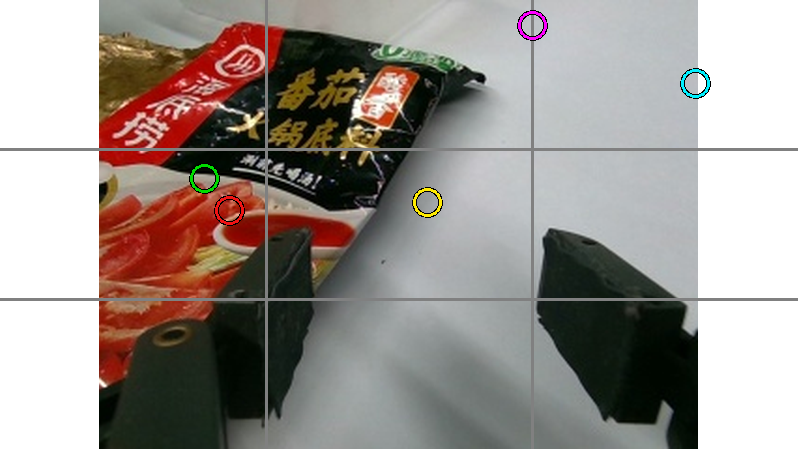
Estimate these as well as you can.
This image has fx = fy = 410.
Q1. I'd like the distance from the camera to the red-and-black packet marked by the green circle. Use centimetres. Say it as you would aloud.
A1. Sixteen centimetres

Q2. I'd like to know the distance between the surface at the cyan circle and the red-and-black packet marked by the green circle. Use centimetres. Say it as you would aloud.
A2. Twenty-four centimetres

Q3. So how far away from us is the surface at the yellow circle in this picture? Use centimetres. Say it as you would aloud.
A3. Seventeen centimetres

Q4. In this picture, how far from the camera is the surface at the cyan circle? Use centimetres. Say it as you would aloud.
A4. Twenty centimetres

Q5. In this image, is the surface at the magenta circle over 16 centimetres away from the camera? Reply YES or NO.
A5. YES

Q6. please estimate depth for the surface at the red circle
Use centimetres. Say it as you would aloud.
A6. Fifteen centimetres

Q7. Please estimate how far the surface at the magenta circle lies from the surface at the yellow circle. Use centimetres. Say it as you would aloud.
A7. Sixteen centimetres

